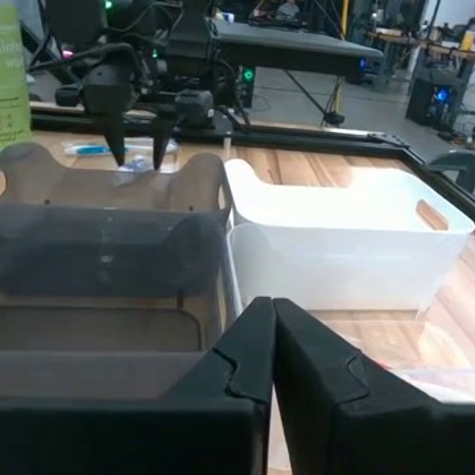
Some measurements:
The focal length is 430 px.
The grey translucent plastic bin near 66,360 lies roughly twelve centimetres from the fingertips.
